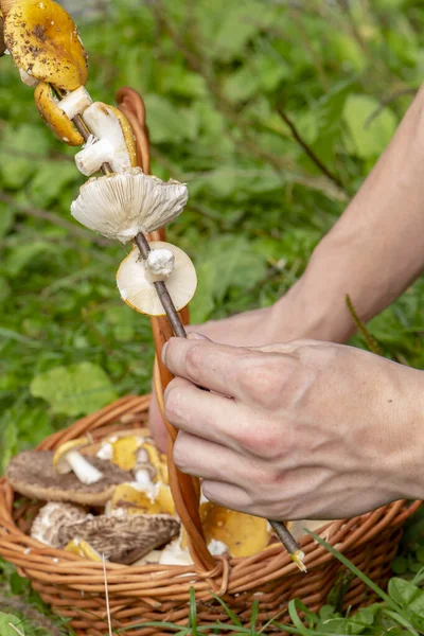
### How far away from the viewer does the mushroom skewer near [181, 334] sit in centimetres? Leave out the unit.
58.5

### how far is the basket handle near [163, 376] from the mushroom skewer near [181, 334] in real life
[centimetres] Leave out the unit.
7.0

### Camera distance of the yellow mushroom cap near [145, 286] in centimetres? Leave out the unit.
58.3

### Determine the additional camera distance of the basket handle near [163, 376] over the white mushroom near [128, 204]. [centimetres] Leave out the unit.
8.9

